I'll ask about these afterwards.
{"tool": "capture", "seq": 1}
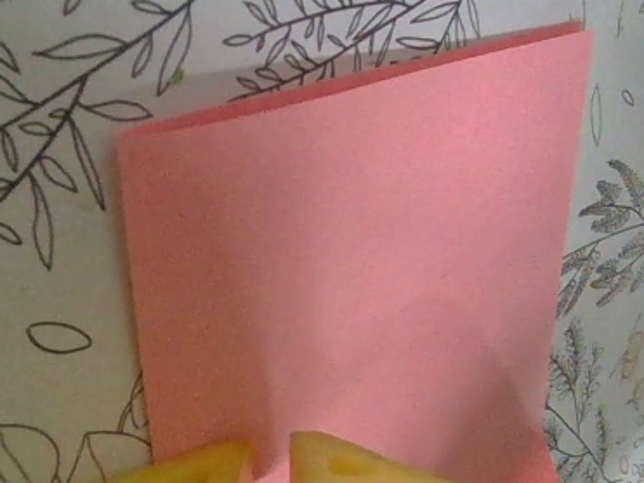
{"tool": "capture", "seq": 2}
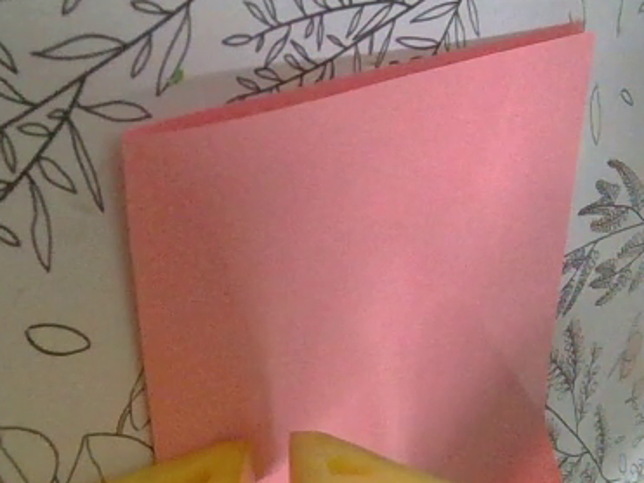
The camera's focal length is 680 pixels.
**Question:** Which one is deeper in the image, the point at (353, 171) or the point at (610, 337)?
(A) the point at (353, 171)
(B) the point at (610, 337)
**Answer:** (B) the point at (610, 337)

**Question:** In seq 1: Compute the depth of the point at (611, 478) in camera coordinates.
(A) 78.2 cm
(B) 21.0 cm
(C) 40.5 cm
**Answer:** (B) 21.0 cm

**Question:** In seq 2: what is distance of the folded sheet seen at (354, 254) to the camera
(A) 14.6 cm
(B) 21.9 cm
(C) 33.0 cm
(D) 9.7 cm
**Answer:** (D) 9.7 cm

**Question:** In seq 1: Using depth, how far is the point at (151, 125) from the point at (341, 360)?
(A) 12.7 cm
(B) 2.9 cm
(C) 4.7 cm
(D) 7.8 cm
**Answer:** (C) 4.7 cm

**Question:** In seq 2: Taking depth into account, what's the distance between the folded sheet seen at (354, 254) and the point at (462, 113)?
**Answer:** 2.9 cm

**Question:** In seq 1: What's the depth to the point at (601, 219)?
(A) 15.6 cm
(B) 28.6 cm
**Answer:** (A) 15.6 cm

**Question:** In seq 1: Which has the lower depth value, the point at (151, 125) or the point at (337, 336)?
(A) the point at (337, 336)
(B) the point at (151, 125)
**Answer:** (B) the point at (151, 125)

